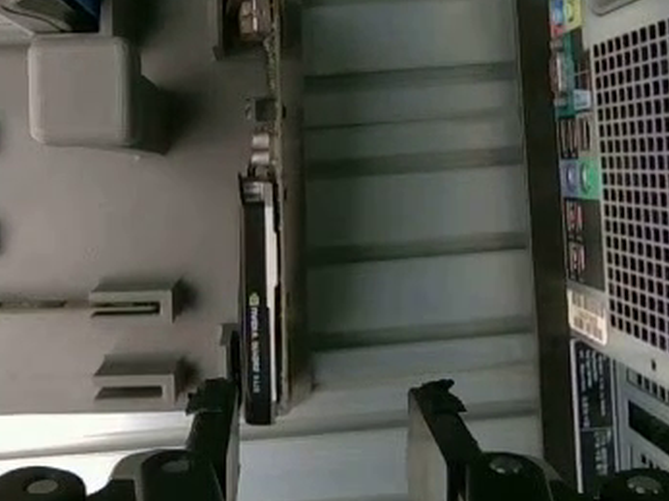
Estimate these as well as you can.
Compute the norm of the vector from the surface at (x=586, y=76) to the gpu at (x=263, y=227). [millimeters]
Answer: 144 millimeters.
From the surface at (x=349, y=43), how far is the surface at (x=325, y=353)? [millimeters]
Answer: 144 millimeters.
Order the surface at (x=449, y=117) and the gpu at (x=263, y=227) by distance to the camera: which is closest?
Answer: The gpu at (x=263, y=227).
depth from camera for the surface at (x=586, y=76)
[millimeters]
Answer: 305 millimeters.
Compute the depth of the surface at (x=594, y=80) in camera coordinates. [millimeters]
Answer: 298 millimeters.
